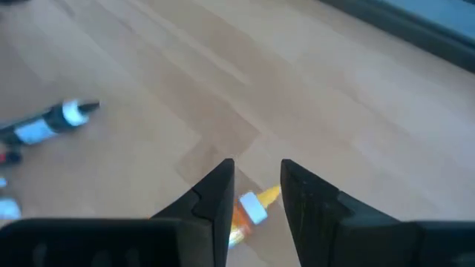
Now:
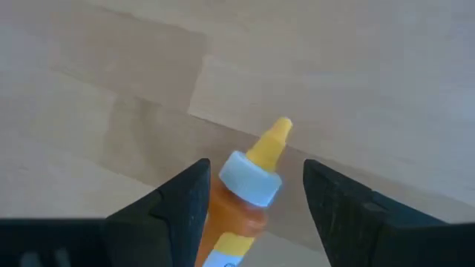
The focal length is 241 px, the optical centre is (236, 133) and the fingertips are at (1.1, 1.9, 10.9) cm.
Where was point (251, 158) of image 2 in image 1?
[258, 196]
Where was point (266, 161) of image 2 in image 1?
[263, 203]
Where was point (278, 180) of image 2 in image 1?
[265, 213]
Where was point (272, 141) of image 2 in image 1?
[269, 196]
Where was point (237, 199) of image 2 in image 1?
[245, 213]
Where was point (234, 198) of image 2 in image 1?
[244, 212]
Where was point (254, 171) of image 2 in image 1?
[258, 202]
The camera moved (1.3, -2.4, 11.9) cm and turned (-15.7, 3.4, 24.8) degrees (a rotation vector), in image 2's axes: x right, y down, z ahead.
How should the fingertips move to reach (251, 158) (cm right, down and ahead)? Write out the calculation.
Match in image 1: (258, 196)
Lens distortion: small
Without the rotation = (258, 196) rotated by (15.7, -3.4, -24.8) degrees = (253, 119)
Shift in y = 119 − 158 = -39 px
Pixels from centre = 119 − 133 = -14 px
Depth = (focal length × move down − pixels from centre × move ahead) / shift = (241 × (-2.4) − (-14) × 11.9) / (-39) = (-578.4 − (-166.6)) / (-39) = -411.8 / (-39) = 10.6 cm
Right of the camera = (x − centre x) × depth / focal length = (251 − 236) × 10.6 / 241 = 0.7 cm
Down from the camera = (y − centre y) × depth / focal length = (158 − 133) × 10.6 / 241 = 1.1 cm
Offset = (right, down, depth) − fingertips = (0.7, 1.1, 10.6) − (1.1, 1.9, 10.9) = (-0.4, -0.8, -0.3) cm
Between the fingers? yes
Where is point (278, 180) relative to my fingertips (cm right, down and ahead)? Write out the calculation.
Match in image 1: (265, 213)
Lens distortion: small
Without the rotation = (265, 213) rotated by (15.7, -3.4, -24.8) degrees = (266, 131)
Shift in y = 131 − 180 = -49 px
Pixels from centre = 131 − 133 = -2 px
Depth = (focal length × move down − pixels from centre × move ahead) / shift = (241 × (-2.4) − (-2) × 11.9) / (-49) = (-578.4 − (-23.8)) / (-49) = -554.6 / (-49) = 11.3 cm
Right of the camera = (x − centre x) × depth / focal length = (278 − 236) × 11.3 / 241 = 2.0 cm
Down from the camera = (y − centre y) × depth / focal length = (180 − 133) × 11.3 / 241 = 2.2 cm
Offset = (right, down, depth) − fingertips = (2.0, 2.2, 11.3) − (1.1, 1.9, 10.9) = (0.9, 0.3, 0.4) cm
Between the fingers? yes
